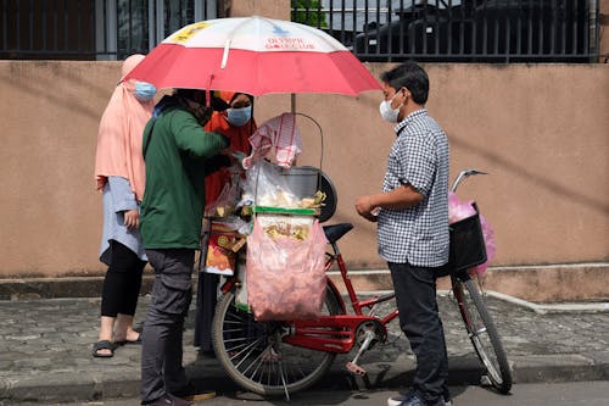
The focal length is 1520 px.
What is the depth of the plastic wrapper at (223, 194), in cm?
869.6
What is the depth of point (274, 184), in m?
8.396
